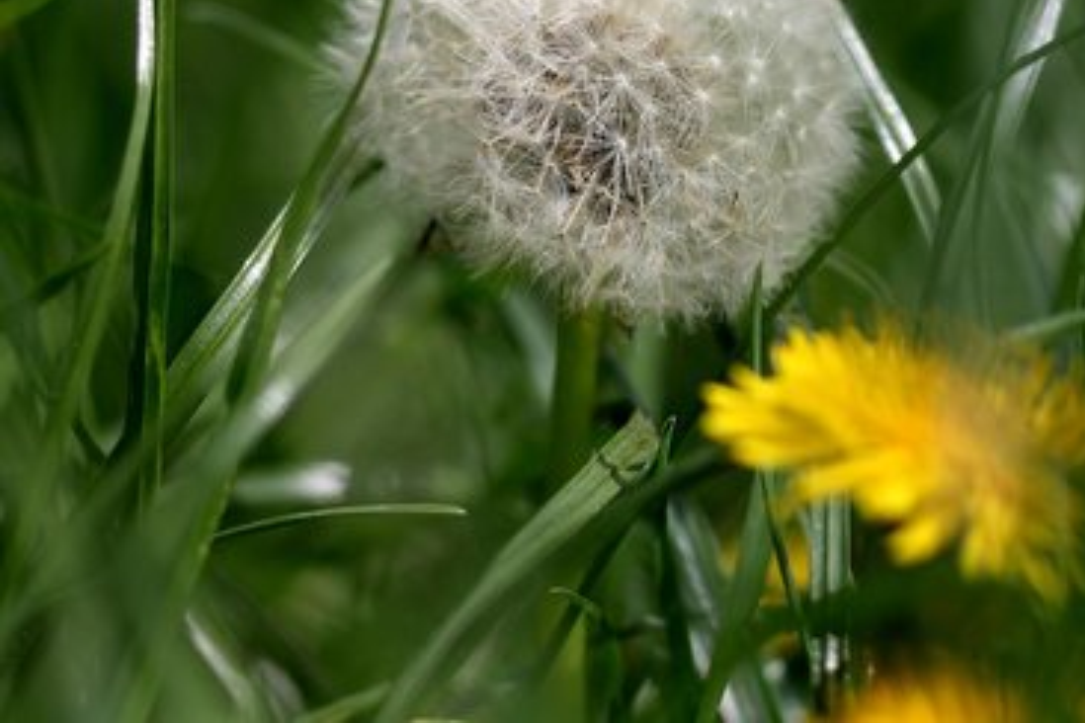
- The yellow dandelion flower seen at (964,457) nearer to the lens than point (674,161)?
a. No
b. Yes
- b
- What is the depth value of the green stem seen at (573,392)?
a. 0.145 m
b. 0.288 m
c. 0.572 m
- b
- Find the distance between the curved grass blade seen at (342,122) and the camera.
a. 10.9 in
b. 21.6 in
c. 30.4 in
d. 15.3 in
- a
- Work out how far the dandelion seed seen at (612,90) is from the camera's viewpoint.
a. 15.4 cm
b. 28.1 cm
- b
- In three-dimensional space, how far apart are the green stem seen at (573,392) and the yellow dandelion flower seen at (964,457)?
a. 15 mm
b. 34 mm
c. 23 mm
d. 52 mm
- d
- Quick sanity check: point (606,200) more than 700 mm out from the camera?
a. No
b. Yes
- a
